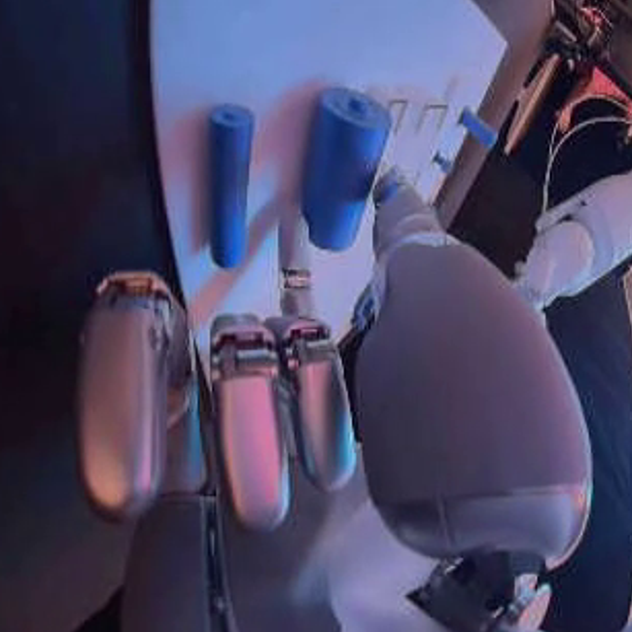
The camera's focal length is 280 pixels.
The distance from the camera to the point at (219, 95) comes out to 7.8 centimetres.
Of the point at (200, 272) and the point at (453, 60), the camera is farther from the point at (453, 60).
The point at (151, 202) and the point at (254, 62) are 5.3 centimetres apart.
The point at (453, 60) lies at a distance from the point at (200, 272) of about 22.0 centimetres.
